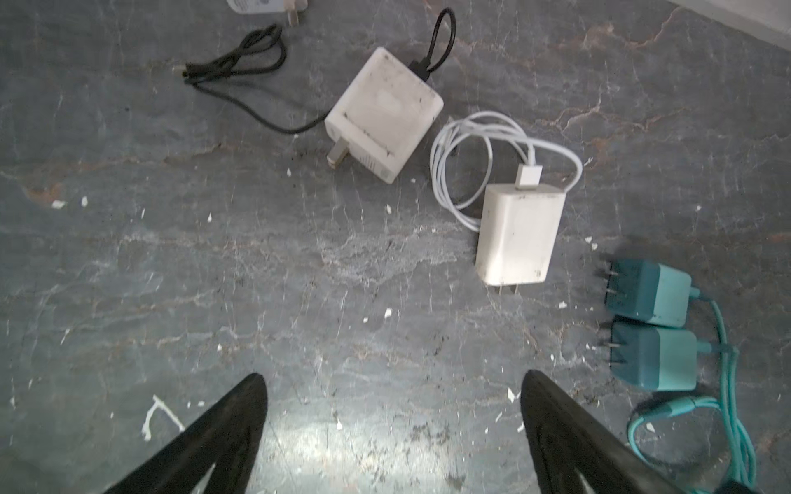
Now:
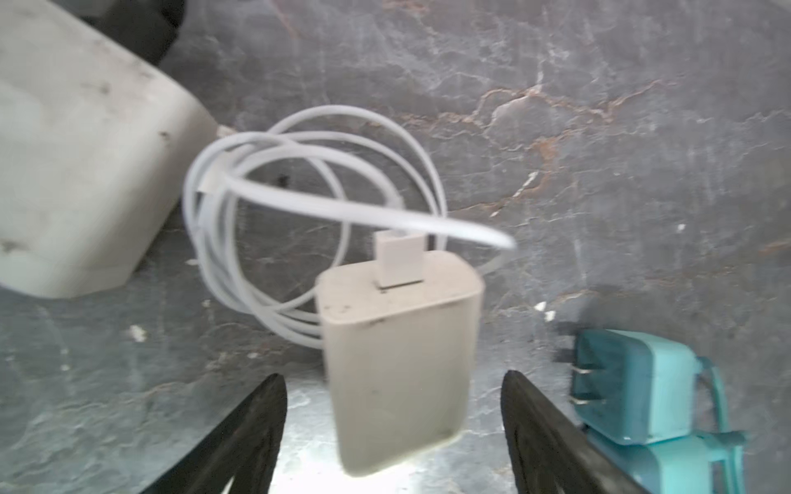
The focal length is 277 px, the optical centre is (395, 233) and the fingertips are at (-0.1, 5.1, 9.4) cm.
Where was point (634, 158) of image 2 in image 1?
[663, 157]
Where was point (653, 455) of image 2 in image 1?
[656, 330]
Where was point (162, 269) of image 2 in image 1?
[400, 181]
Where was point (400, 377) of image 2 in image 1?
[522, 228]
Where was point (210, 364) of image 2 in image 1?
[415, 230]
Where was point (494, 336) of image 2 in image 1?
[558, 250]
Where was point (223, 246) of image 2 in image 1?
[442, 172]
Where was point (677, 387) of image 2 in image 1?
[677, 294]
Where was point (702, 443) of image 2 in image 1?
[693, 335]
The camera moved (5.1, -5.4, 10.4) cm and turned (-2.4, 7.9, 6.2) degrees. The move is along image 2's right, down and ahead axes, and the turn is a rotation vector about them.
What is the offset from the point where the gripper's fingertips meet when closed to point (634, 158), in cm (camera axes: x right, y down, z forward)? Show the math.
Same point in image 1: (663, 157)
Lens distortion: small
Without the rotation = (663, 157) rotated by (2.4, -7.9, -6.2) degrees = (591, 129)
Parallax in x = 591 - 634 = -43 px
Pixels from centre = 591 - 395 = 196 px
Depth = (focal length * move right - pixels from centre * move ahead) / parallax = (277 * 5.1 - 196 * 10.4) / (-43) = (1412.7 - 2038.4) / (-43) = -625.7 / (-43) = 14.6 cm
Right of the camera ≈ 12.6 cm
Down from the camera ≈ -3.7 cm
Offset = (right, down, depth) - fingertips = (12.6, -3.7, 14.6) - (-0.1, 5.1, 9.4) = (12.7, -8.8, 5.2) cm
Between the fingers? no
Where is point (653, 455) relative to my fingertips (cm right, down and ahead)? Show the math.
Same point in image 1: (656, 330)
Lens distortion: small
Without the rotation = (656, 330) rotated by (2.4, -7.9, -6.2) degrees = (597, 284)
Parallax in y = 284 - 455 = -171 px
Pixels from centre = 284 - 233 = 51 px
Depth = (focal length * move down - pixels from centre * move ahead) / parallax = (277 * (-5.4) - 51 * 10.4) / (-171) = (-1495.8 - 530.4) / (-171) = -2026.2 / (-171) = 11.8 cm
Right of the camera ≈ 11.0 cm
Down from the camera ≈ 8.9 cm
Offset = (right, down, depth) - fingertips = (11.0, 8.9, 11.8) - (-0.1, 5.1, 9.4) = (11.1, 3.8, 2.4) cm
Between the fingers? no
